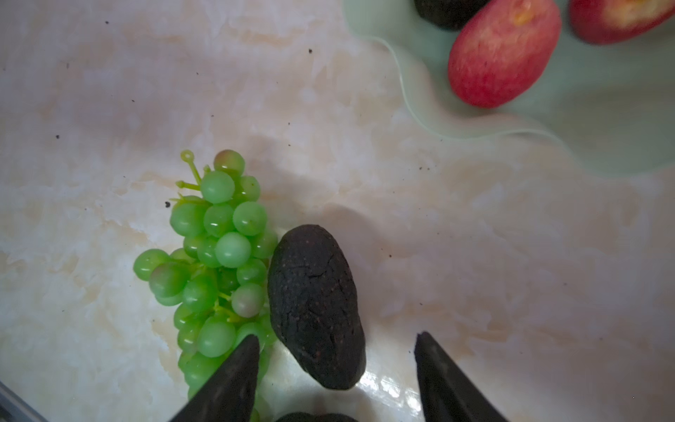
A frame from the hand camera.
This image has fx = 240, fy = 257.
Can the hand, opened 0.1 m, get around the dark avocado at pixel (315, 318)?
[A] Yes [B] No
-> [A]
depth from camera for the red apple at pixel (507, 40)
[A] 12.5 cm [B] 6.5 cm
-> [A]
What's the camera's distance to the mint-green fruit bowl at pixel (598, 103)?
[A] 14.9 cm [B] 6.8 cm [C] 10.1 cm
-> [A]
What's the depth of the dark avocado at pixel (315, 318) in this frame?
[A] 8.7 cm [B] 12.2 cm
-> [B]
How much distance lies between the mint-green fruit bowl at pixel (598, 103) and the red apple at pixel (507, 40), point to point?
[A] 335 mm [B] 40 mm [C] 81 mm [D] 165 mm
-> [C]
